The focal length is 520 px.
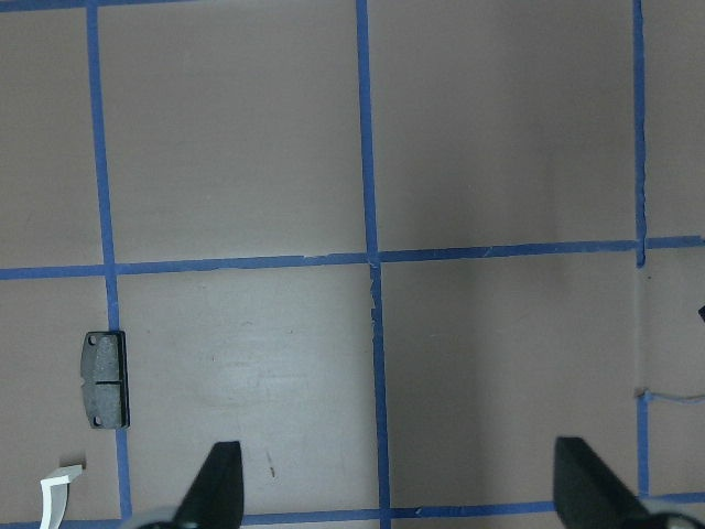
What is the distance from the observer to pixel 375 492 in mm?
493

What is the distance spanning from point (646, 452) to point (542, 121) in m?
0.326

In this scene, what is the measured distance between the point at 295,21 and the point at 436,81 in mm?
130

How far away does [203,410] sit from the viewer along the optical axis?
1.581ft

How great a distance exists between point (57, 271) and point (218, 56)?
0.240 meters

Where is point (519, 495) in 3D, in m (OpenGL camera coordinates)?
(0.152, -0.221, -0.495)

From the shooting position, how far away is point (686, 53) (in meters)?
0.438

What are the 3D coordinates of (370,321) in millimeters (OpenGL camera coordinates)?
(8, -51, -471)

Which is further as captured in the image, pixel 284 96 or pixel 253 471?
pixel 253 471

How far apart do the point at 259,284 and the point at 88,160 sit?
0.185m

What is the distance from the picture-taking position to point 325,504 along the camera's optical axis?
494 millimetres

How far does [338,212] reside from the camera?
1.504 feet

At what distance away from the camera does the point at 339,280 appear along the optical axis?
0.466m

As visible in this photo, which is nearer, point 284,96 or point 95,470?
point 284,96

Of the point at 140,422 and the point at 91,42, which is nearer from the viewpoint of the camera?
the point at 91,42

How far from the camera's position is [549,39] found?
0.436 metres

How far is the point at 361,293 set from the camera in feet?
1.535

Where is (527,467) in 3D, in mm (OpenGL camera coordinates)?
(158, -193, -492)

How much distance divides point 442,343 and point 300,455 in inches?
6.76

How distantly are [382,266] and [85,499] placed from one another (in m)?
0.365

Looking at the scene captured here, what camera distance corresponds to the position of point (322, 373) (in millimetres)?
478
